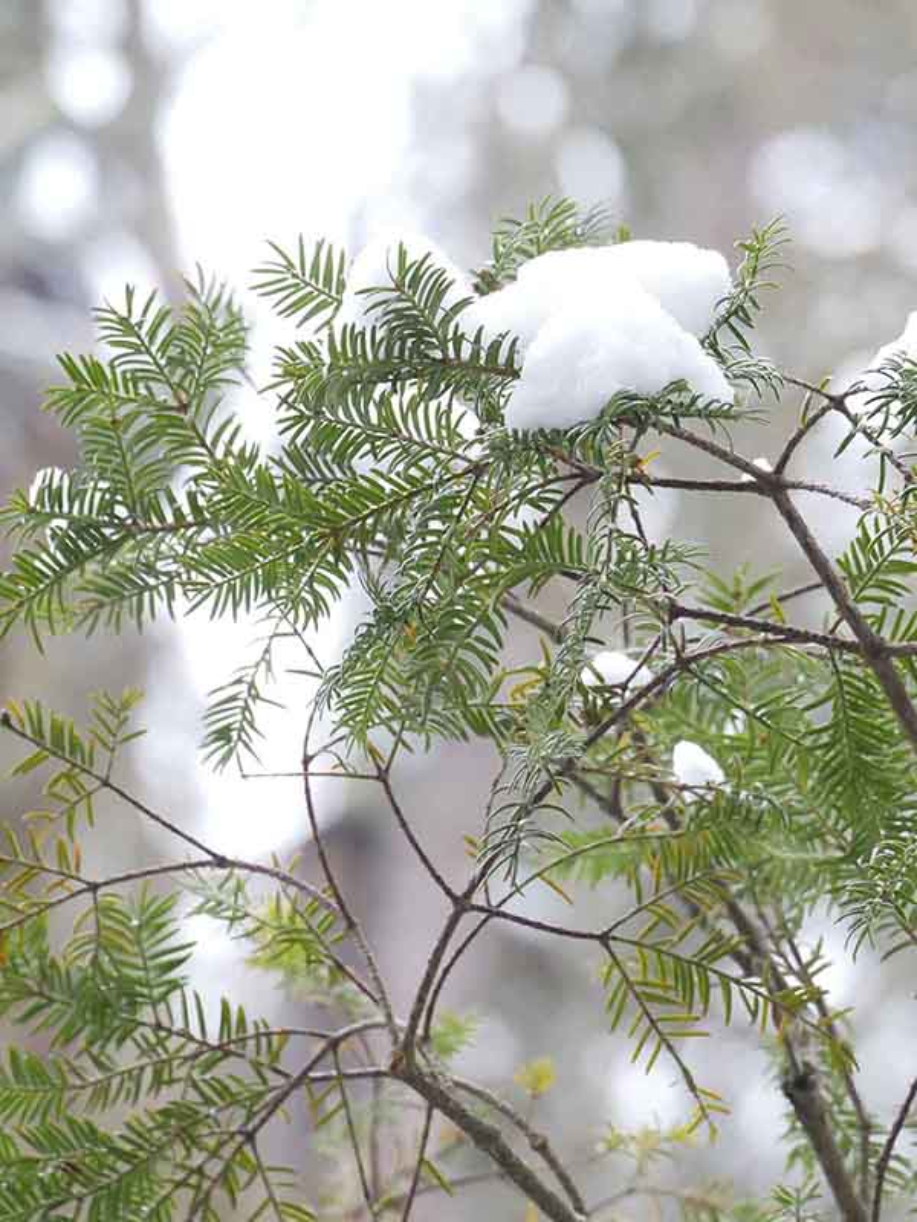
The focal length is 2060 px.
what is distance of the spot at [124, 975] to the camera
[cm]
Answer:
~99.9 centimeters
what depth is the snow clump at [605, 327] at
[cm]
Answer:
~80.7 centimeters
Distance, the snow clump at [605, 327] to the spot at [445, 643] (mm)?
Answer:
~142 millimeters
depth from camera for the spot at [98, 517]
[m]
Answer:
~0.965 meters
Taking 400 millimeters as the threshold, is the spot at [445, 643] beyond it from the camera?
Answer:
yes
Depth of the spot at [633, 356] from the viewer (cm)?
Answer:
~79.7 centimeters
